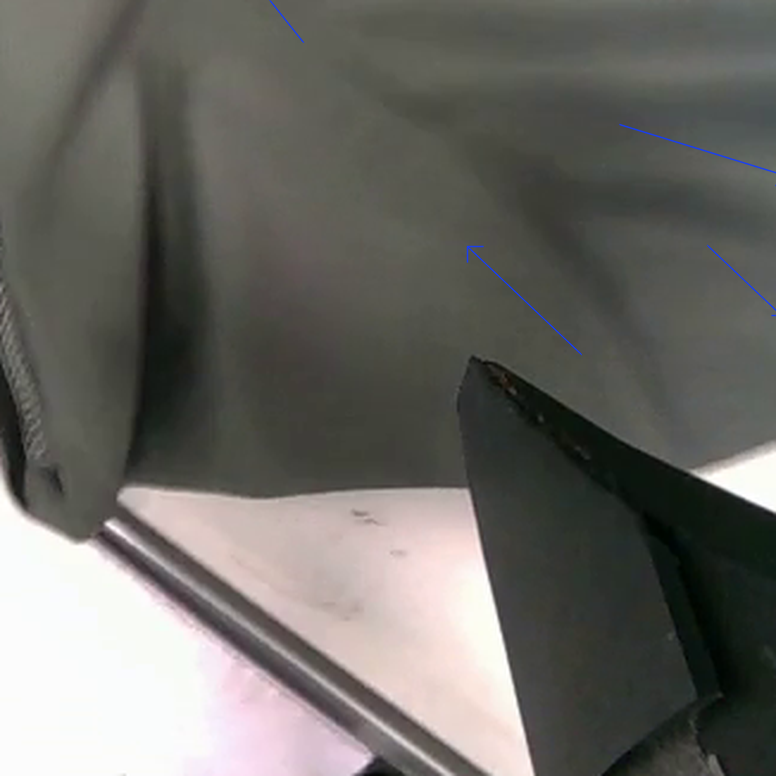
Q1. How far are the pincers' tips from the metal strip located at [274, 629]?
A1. About 122 mm.

